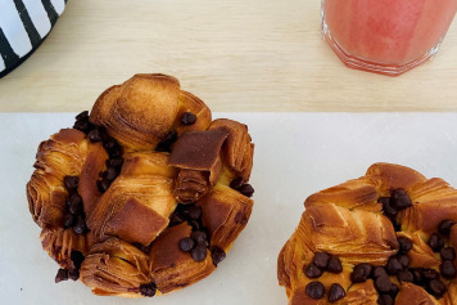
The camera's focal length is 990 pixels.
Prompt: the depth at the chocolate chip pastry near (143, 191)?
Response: ~43.7 cm.

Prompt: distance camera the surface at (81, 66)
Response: ~54.3 cm.

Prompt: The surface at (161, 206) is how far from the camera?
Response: ~43.9 cm.

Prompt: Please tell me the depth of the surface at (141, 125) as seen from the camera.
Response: ~45.3 cm.

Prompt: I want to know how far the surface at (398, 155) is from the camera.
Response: ~50.2 cm.

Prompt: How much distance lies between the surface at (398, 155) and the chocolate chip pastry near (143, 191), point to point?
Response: ~14.0 cm.

